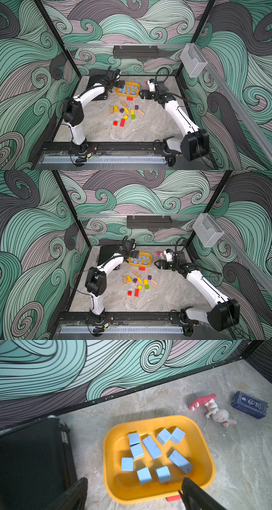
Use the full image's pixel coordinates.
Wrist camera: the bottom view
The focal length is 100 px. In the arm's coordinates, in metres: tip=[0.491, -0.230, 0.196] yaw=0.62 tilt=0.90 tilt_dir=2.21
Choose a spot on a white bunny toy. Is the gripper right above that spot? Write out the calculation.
White bunny toy: pixel (217, 413)
Spot straight below the gripper: (136, 475)
Offset right in the picture ≈ 0.257 m
Offset up in the picture ≈ 0.164 m
Picture right, in the arm's axes = (cos(yaw), sin(yaw)) = (cos(0.62), sin(0.62)) = (0.814, 0.581)
Picture up, in the arm's axes = (-sin(yaw), cos(yaw)) = (-0.581, 0.814)
Move = offset right × picture right + offset up × picture up = 0.257 × (0.814, 0.581) + 0.164 × (-0.581, 0.814) = (0.114, 0.283) m
New position = tip + move = (0.491, -0.230) + (0.114, 0.283) = (0.605, 0.053) m
Distance to move = √(0.114² + 0.283²) = 0.305 m
Lined up (within 0.02 m)? 0.305 ≥ 0.02, so no
